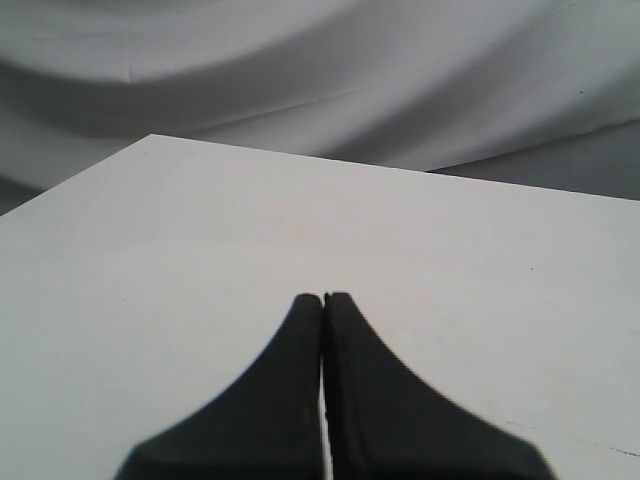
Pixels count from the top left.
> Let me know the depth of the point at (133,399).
13.6 inches
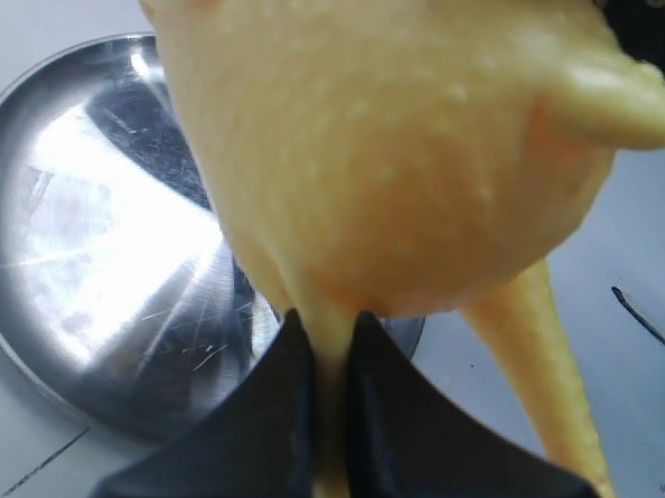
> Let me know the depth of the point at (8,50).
11.9 inches
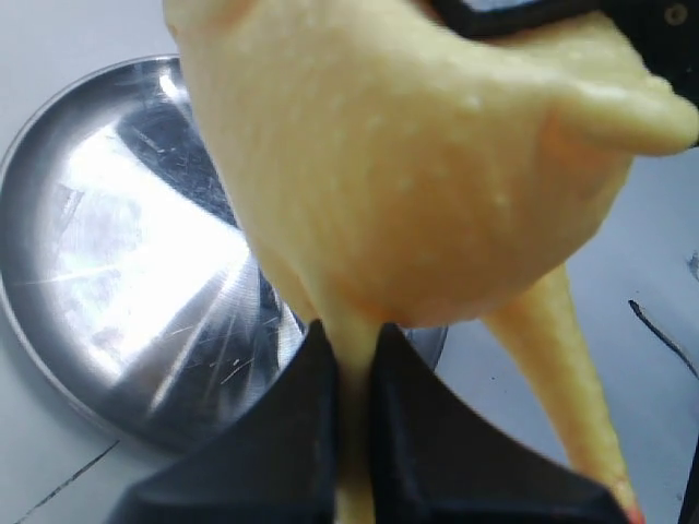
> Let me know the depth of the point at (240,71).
4.4 inches
